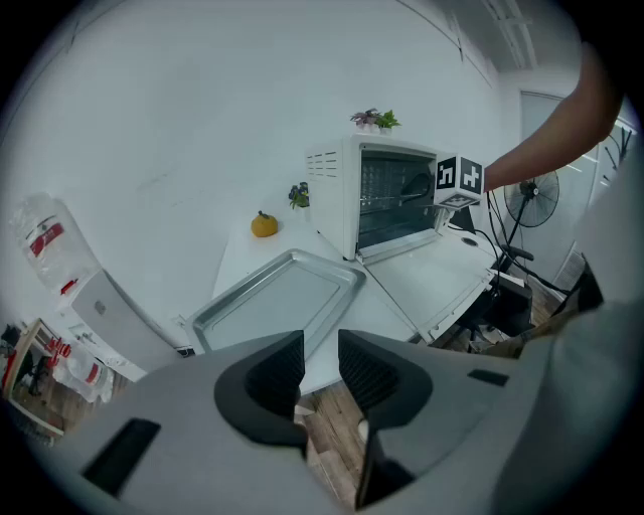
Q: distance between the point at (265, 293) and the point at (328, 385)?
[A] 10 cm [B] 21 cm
[B] 21 cm
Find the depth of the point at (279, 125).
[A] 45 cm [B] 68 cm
[A] 45 cm
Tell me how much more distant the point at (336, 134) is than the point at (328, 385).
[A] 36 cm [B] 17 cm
[A] 36 cm
